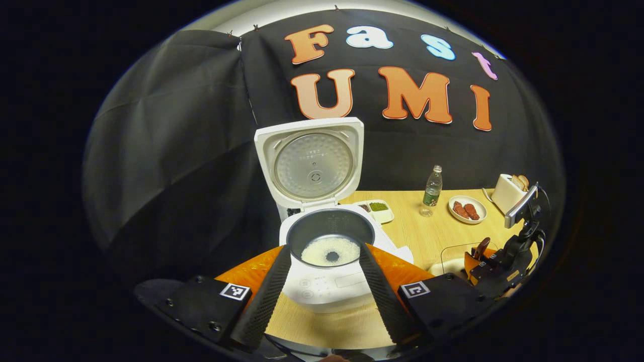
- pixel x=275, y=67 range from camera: 68 centimeters
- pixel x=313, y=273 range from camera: 24 centimeters
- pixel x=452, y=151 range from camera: 59 centimeters
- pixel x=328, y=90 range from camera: 68 centimeters
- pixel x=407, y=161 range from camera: 72 centimeters
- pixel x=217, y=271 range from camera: 57 centimeters
